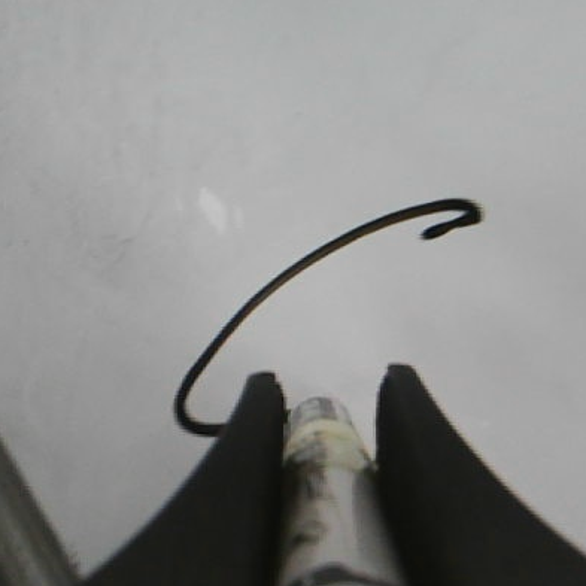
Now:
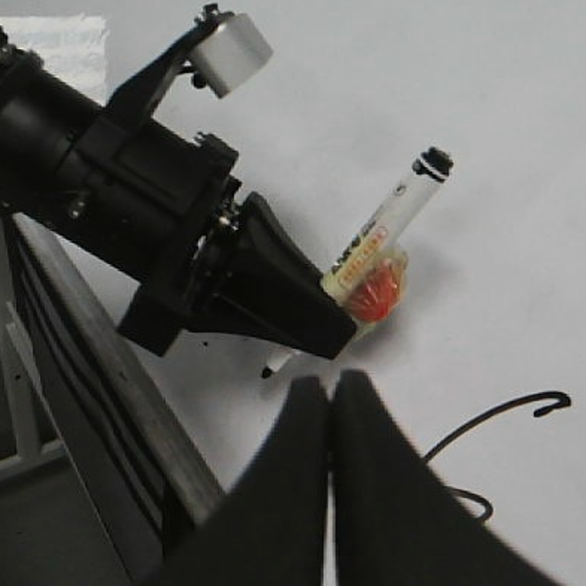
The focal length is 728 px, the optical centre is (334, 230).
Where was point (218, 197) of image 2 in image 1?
moved
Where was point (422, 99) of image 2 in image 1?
out of view
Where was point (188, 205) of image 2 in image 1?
moved
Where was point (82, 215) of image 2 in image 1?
moved
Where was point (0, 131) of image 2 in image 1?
moved
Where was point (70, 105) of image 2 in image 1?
moved
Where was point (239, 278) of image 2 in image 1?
moved
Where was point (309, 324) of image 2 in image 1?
moved
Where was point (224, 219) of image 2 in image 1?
out of view
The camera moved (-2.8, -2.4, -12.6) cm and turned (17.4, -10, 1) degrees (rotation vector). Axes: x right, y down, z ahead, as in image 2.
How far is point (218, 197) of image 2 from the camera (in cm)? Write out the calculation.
Match in image 1: it moved, so can't triangulate
Estimated depth: about 31.1 cm
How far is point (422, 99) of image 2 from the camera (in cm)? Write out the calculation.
Match in image 1: out of view, so can't triangulate
Estimated depth: about 41.1 cm
